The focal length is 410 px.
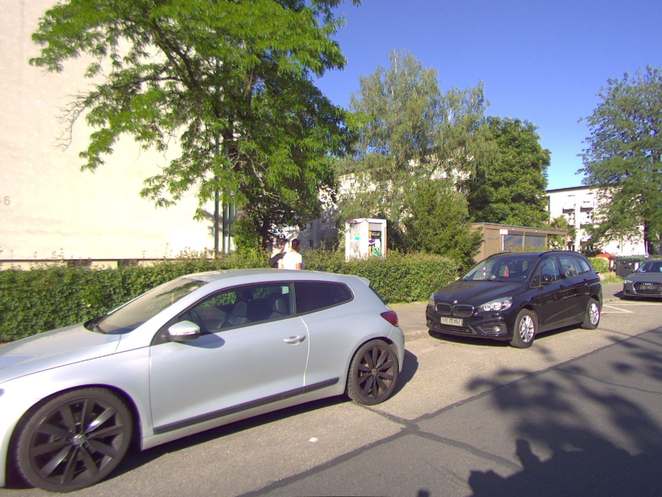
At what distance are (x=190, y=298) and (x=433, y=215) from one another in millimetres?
20453

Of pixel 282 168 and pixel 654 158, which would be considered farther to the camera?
pixel 654 158

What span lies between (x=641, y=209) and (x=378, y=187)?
84.6 feet

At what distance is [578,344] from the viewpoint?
22.1 feet

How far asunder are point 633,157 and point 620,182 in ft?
9.23

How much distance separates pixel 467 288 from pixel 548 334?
2043 millimetres

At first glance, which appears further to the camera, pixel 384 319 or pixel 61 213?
pixel 61 213

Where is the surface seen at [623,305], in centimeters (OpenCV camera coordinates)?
(895, 166, 1212)

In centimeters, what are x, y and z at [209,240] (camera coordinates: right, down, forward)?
(-547, -35, 1875)

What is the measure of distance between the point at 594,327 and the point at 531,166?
3111 cm

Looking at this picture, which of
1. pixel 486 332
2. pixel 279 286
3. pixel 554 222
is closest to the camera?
pixel 279 286

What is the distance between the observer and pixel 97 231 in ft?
52.8

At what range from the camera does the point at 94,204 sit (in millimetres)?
16015

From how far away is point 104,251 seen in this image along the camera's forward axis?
53.2 feet

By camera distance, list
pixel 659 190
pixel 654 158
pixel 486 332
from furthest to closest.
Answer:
pixel 654 158
pixel 659 190
pixel 486 332

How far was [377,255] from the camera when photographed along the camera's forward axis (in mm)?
11976

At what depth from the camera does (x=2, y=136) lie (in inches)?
567

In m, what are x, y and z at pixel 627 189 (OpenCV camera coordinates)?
(26.44, -5.02, 35.32)

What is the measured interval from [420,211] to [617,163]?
24582 millimetres

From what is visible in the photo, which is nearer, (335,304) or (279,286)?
(279,286)

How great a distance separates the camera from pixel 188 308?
3.32 m

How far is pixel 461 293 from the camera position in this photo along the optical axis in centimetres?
696

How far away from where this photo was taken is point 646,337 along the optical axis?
7407mm
